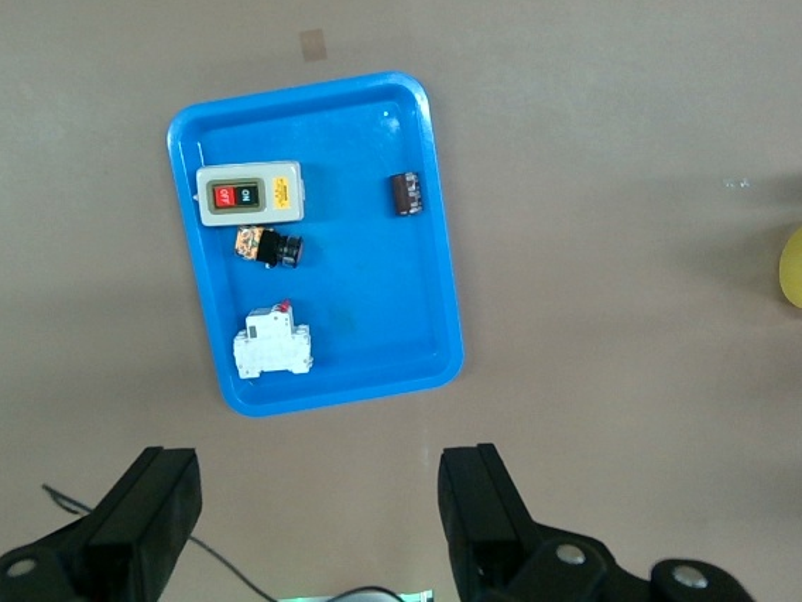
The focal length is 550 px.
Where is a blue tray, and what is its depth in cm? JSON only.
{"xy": [370, 287], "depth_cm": 60.3}
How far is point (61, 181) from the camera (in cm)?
57.6
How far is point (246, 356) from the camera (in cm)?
57.8
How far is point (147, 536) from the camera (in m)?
0.133
